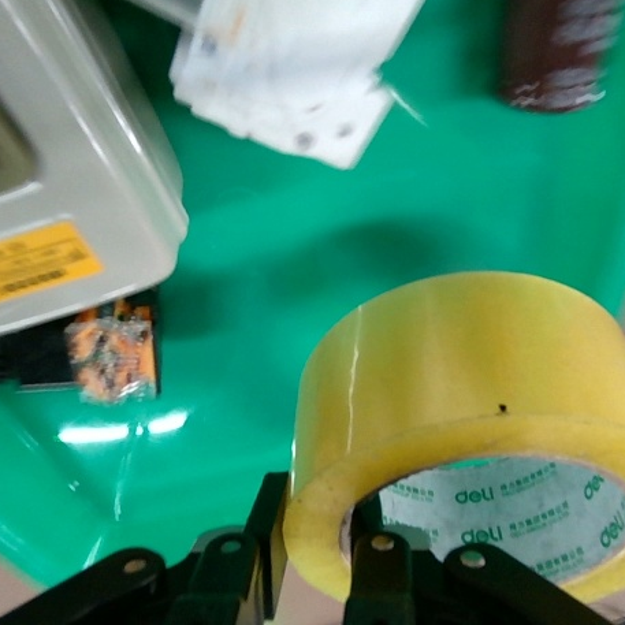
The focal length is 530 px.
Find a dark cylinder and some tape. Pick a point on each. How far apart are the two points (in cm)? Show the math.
Dark cylinder: at (562, 37), depth ≈ 12.8 cm
Tape: at (501, 379), depth ≈ 11.1 cm
Offset across the image ≈ 8.3 cm
Depth offset = 12.8 − 11.1 = 1.7 cm
Distance = √(offset across the image² + depth offset²) = √(8.3² + 1.7²) = 8.5 cm
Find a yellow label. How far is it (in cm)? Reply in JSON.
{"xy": [19, 264], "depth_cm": 11.7}
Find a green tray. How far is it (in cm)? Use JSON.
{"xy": [268, 271], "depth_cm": 18.7}
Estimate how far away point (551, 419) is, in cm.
10.5
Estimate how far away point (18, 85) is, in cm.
9.3
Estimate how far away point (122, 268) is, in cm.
12.6
